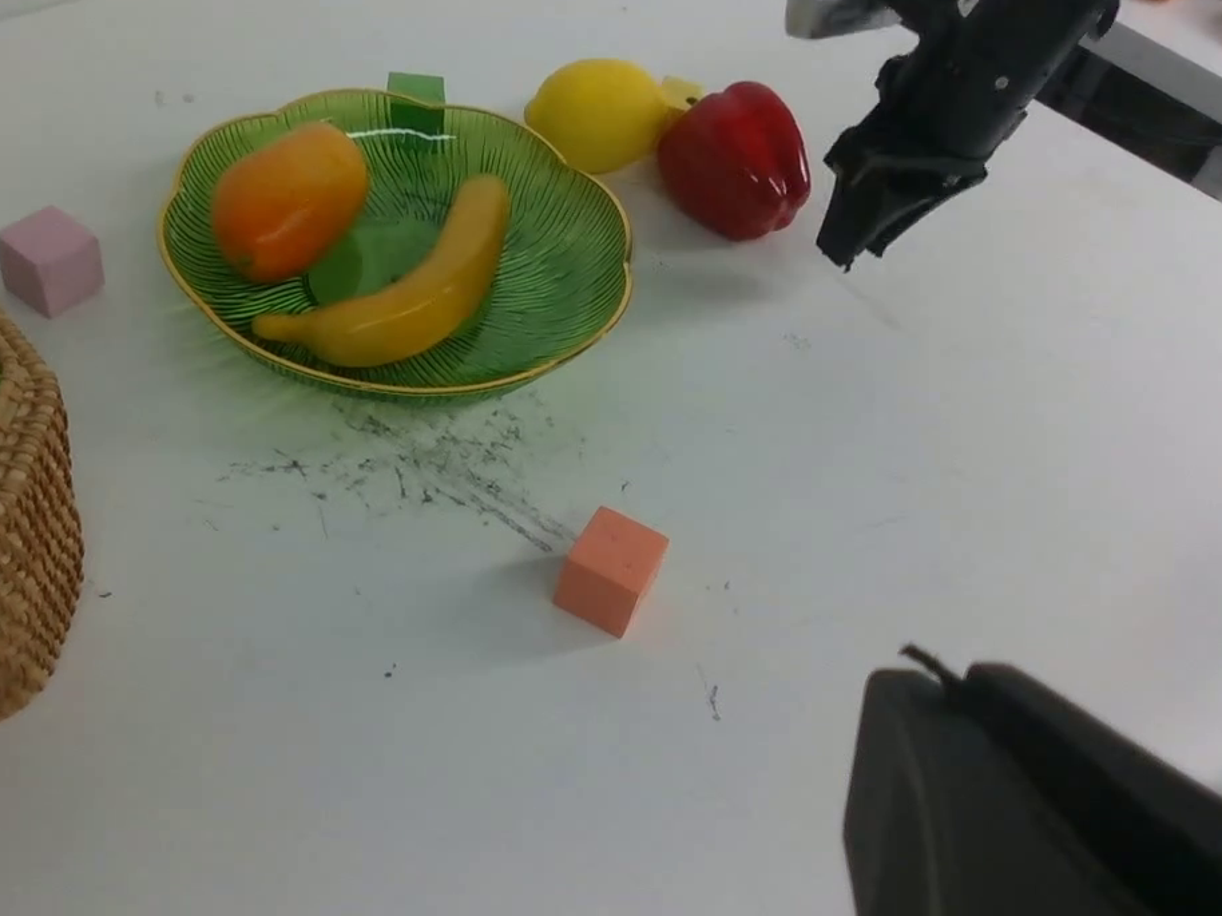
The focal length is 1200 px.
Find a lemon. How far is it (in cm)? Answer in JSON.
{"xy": [603, 111], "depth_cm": 73.4}
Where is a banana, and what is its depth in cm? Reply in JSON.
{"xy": [377, 329], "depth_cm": 59.3}
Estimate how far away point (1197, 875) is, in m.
0.08
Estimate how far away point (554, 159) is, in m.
0.70
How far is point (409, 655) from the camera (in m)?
0.52
